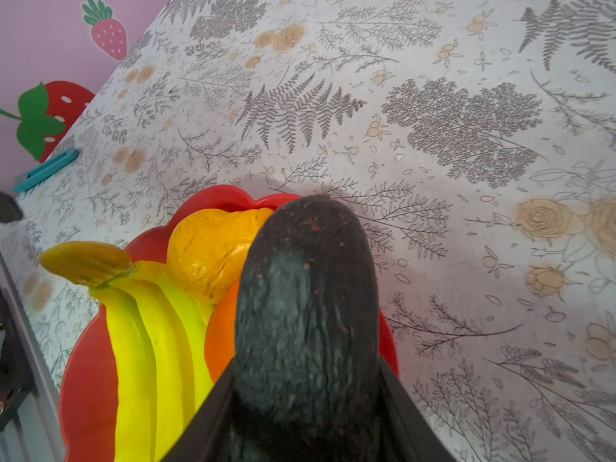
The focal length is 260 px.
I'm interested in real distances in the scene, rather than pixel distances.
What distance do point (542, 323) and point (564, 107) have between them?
15.2 centimetres

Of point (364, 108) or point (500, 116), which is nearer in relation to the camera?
point (500, 116)

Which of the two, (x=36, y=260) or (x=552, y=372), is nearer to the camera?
(x=552, y=372)

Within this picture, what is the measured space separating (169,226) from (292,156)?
133 mm

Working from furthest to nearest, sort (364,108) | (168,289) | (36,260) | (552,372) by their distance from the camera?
(36,260) > (364,108) > (168,289) > (552,372)

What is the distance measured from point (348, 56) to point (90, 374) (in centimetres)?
37.8

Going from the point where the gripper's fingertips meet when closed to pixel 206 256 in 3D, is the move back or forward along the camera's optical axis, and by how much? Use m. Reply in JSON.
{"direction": "forward", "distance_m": 0.079}

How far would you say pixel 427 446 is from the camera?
53 mm

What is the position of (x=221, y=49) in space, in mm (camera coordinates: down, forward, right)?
(-260, 388, -131)

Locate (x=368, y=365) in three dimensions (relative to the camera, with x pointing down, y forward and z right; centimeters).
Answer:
(3.1, 6.6, 1.5)

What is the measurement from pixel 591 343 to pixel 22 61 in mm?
813

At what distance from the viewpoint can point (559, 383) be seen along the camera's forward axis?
0.15 meters

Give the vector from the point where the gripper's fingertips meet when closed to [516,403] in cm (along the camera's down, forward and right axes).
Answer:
(4.4, 5.4, 12.0)

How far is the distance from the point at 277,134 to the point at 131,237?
215 millimetres

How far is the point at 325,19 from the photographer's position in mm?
324

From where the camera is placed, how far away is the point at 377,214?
21.6cm

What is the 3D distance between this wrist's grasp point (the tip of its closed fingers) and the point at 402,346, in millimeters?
110

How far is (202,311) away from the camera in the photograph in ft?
0.65

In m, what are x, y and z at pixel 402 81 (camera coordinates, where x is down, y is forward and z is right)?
(-0.138, 0.250, 0.093)

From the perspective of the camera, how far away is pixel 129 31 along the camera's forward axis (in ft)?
1.79

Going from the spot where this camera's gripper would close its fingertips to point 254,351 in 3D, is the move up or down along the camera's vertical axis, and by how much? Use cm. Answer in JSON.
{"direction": "up", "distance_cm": 2.0}

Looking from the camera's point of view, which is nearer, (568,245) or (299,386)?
(299,386)

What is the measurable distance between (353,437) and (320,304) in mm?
28

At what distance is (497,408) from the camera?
0.498 ft

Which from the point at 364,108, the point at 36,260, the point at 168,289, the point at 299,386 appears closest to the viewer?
the point at 299,386

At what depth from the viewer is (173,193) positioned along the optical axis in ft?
1.05

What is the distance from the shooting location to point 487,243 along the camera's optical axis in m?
0.18
